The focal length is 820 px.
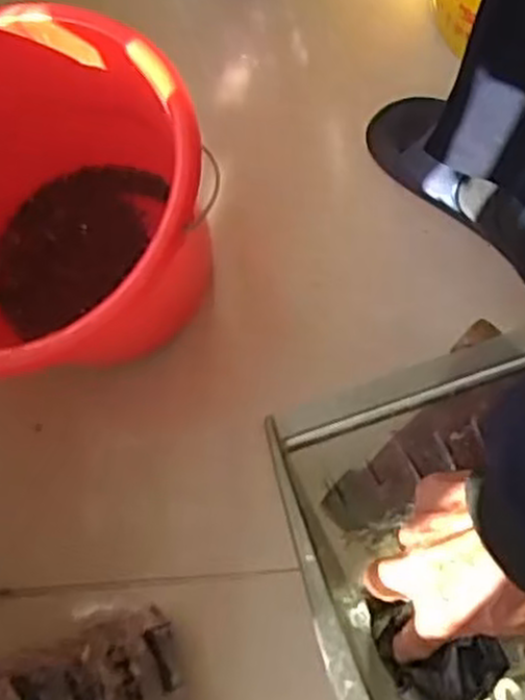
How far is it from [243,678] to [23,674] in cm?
21.1

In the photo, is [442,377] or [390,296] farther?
[390,296]

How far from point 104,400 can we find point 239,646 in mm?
244

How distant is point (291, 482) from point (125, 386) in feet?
0.899

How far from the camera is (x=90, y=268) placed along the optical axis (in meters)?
0.786

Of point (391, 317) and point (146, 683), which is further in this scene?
point (391, 317)

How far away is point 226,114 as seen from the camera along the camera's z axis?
83.3 centimetres

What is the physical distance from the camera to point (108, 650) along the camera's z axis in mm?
667

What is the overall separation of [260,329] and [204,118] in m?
0.232

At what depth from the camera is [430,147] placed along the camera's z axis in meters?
0.633

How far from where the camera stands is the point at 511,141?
59.0 centimetres

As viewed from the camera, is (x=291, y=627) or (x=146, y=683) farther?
(x=291, y=627)

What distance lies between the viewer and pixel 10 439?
803 mm

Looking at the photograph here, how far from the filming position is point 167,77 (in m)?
0.598

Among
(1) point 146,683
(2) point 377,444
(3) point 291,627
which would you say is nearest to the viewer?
(2) point 377,444

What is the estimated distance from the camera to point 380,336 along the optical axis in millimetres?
770

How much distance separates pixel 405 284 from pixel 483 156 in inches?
7.52

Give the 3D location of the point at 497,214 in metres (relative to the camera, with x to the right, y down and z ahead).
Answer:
(0.202, -0.117, 0.681)

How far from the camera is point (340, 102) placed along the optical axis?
812 millimetres

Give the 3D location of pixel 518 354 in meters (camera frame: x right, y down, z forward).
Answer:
(0.177, 0.002, 0.561)

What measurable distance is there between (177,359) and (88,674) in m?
0.269

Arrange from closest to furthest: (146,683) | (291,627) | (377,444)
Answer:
(377,444), (146,683), (291,627)

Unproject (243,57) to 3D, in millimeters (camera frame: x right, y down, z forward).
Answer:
(-21, -308, 836)
